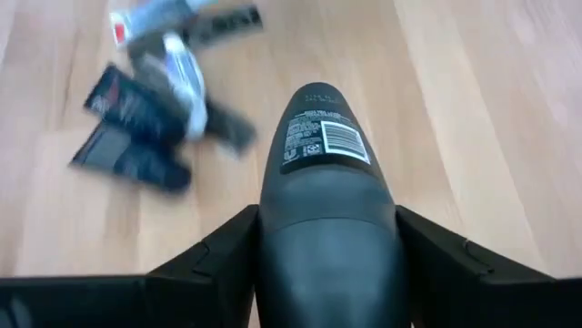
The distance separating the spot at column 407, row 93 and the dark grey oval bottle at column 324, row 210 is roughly 0.197 meters.
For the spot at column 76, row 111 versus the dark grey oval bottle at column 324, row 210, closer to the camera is the dark grey oval bottle at column 324, row 210.
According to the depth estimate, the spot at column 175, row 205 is 0.222 meters from the camera.
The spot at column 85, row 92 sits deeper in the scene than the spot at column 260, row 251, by 0.172 meters.
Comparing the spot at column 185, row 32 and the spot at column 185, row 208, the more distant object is the spot at column 185, row 32.
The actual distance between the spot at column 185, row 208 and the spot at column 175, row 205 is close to 0.009 meters.
